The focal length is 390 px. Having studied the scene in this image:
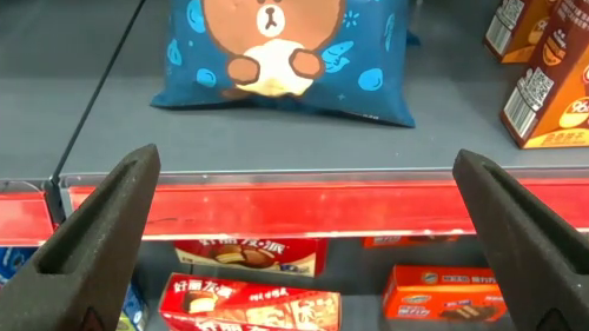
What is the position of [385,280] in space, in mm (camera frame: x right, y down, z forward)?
(153, 195, 652)

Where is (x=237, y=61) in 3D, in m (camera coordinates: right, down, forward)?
(-0.039, -0.070, 0.260)

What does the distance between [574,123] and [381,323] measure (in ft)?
1.465

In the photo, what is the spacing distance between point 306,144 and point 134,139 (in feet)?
0.418

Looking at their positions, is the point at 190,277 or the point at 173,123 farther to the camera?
the point at 190,277

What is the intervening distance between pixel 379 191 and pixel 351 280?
1.383 feet

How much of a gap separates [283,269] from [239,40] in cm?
47.1

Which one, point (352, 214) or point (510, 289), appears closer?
point (510, 289)

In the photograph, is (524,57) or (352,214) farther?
(524,57)

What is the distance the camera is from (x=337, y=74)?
265mm

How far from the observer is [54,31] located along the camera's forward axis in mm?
378

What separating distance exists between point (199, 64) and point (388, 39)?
0.128m

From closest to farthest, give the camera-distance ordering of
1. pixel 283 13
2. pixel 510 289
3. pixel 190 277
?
pixel 510 289
pixel 283 13
pixel 190 277

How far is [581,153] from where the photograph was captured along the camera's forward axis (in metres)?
0.281

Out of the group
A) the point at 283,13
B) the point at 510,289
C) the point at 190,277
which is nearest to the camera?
the point at 510,289

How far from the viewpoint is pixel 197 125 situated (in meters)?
0.294

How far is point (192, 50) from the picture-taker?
26.1 cm

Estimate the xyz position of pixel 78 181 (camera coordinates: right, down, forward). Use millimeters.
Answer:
(-149, 11, 260)

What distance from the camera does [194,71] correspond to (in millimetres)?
269

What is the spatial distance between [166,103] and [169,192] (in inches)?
3.05

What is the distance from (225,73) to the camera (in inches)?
10.43

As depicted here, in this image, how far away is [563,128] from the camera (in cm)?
27.1

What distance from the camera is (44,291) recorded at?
68mm
